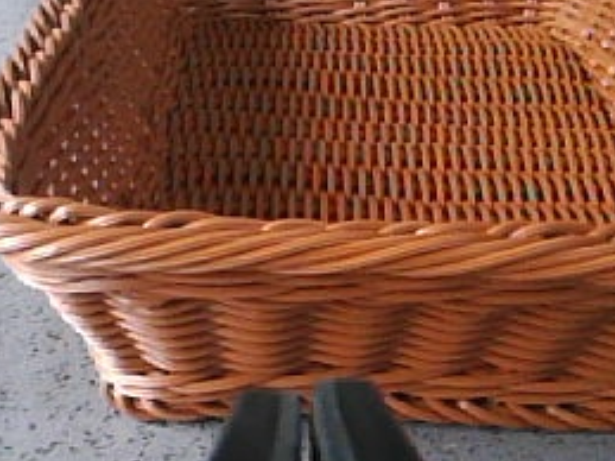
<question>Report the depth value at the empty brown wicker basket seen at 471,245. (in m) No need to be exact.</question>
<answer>0.24 m</answer>
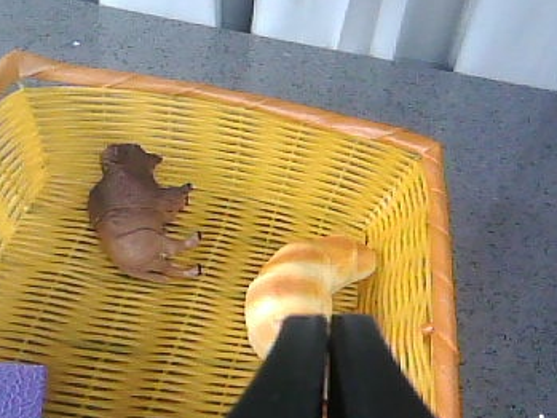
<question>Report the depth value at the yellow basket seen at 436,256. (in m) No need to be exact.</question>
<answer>0.45 m</answer>
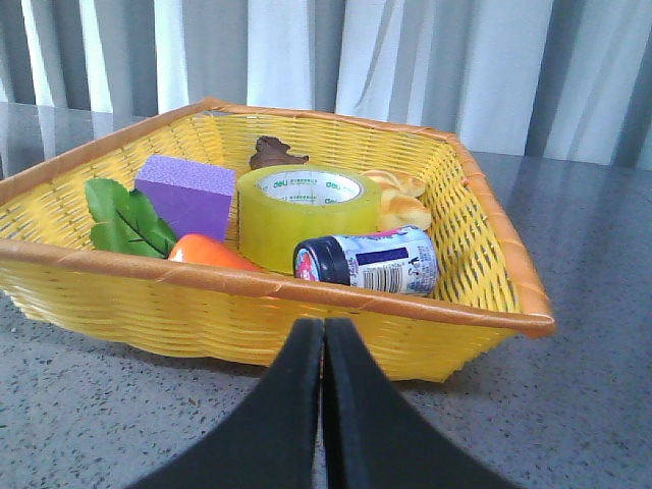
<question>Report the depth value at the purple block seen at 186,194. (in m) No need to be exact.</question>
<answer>0.32 m</answer>
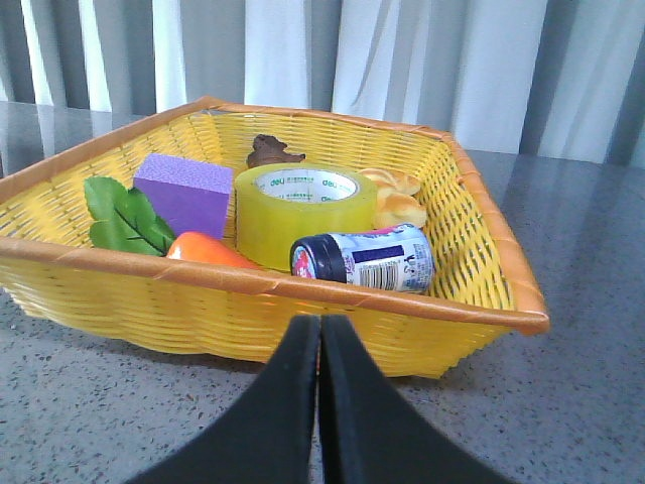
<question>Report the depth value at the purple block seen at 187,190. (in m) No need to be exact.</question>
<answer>0.32 m</answer>
